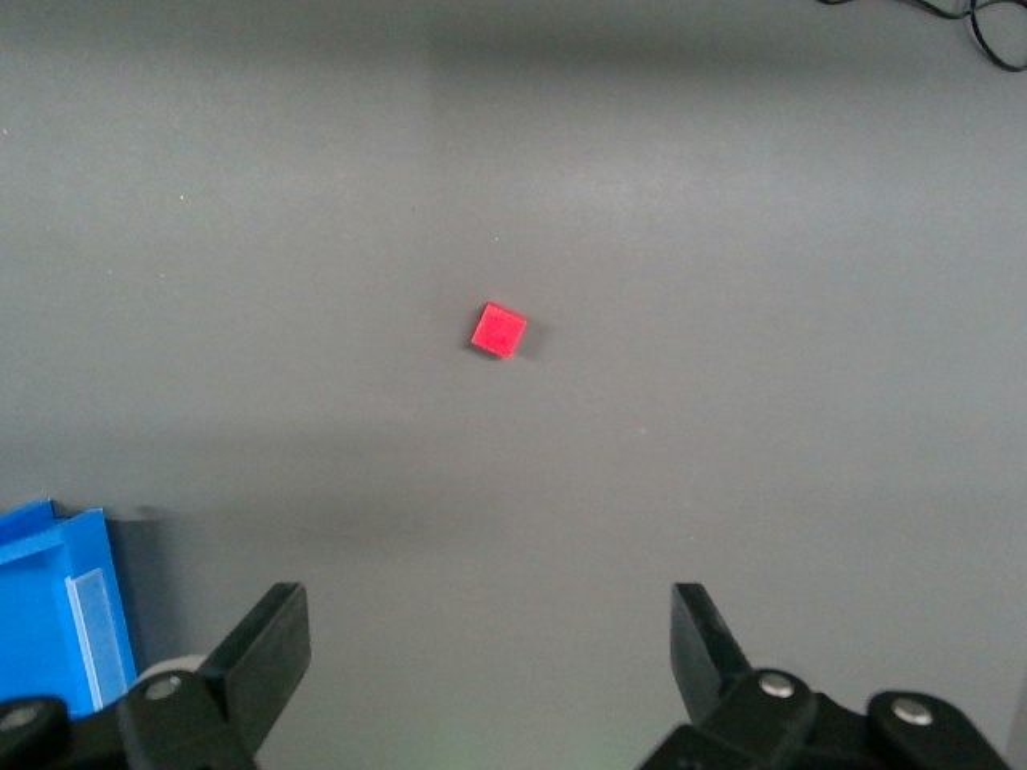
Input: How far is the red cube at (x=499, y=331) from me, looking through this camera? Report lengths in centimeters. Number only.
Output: 53.4
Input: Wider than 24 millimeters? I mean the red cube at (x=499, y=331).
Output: Yes.
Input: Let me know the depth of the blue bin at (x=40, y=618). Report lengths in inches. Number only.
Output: 22.5
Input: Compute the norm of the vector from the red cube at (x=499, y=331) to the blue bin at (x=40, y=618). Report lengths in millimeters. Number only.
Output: 503
